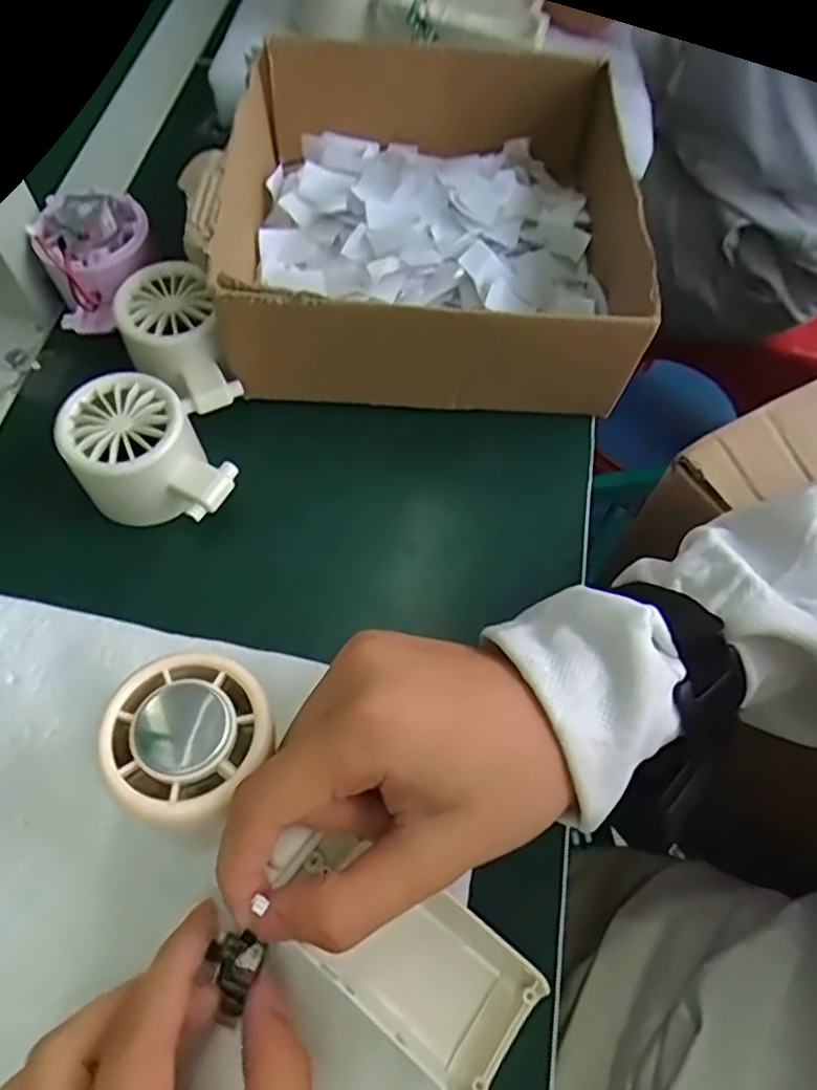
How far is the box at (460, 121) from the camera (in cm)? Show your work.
Endpoints: (207, 255), (655, 255)
Real size ≈ 24.6 cm
Size in the image = 655 − 207 = 448 px
Focal length ≈ 680 px
Depth = focal length × real size ÷ size in the image = 680 × 24.6 ÷ 448 = 37.3 cm
